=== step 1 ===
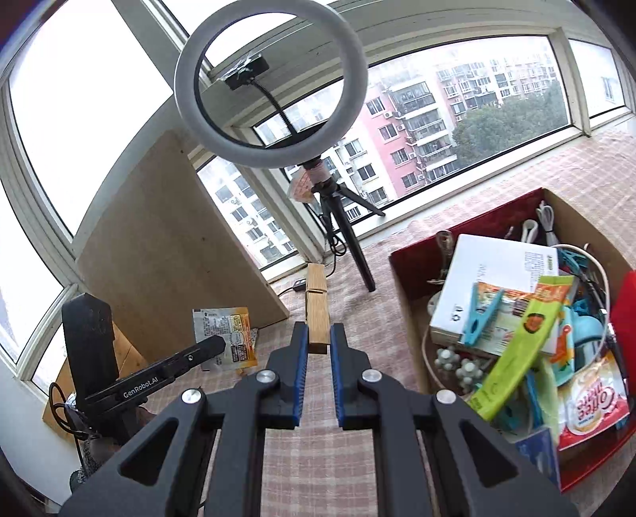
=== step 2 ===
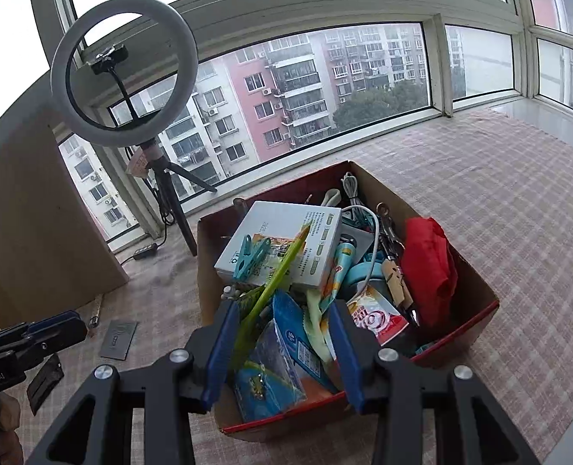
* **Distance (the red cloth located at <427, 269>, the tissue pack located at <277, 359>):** 14 cm
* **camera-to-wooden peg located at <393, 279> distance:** 23 cm
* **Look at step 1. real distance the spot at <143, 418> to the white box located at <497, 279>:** 35 cm
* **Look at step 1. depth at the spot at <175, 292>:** 45 cm
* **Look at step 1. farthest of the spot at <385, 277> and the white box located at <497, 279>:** the spot at <385, 277>
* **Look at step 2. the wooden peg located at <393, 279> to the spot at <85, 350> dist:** 52 cm
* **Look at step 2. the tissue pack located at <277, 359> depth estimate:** 17 cm
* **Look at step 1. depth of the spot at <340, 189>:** 37 cm
